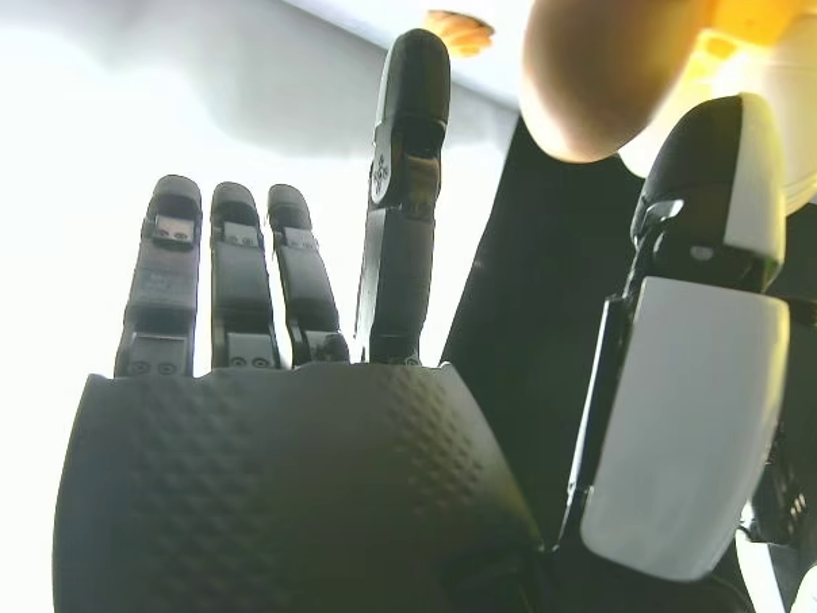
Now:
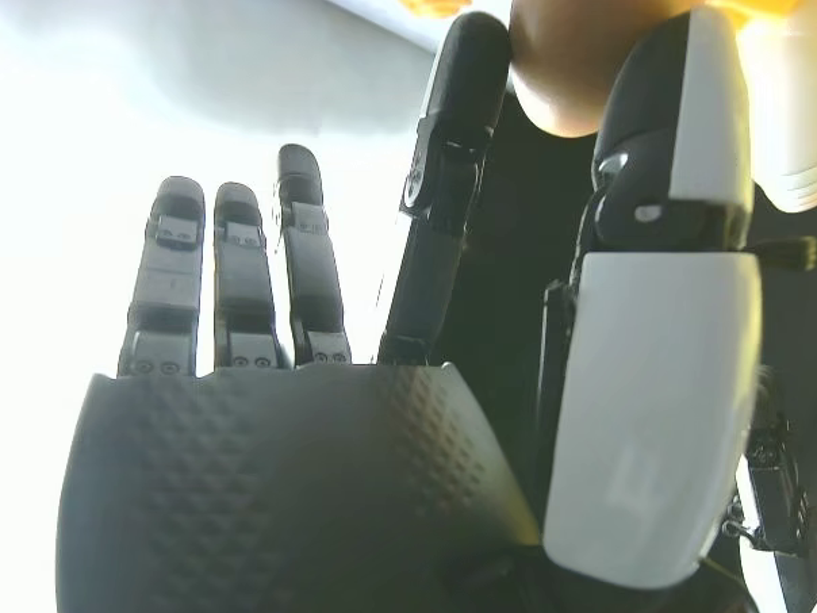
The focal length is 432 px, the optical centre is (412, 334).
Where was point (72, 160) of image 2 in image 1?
[119, 178]
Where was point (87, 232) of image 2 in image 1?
[129, 242]
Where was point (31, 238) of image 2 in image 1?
[81, 248]
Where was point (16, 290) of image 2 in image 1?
[66, 295]
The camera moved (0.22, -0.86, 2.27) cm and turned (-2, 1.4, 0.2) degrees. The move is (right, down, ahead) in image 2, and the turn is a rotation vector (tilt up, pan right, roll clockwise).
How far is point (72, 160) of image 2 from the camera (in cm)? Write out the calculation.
Match in image 1: (119, 178)
Lens distortion: too large to triangulate
Estimated depth ≈ 26.0 cm
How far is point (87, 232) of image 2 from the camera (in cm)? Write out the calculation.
Match in image 1: (129, 242)
Lens distortion: too large to triangulate
Estimated depth ≈ 27.9 cm
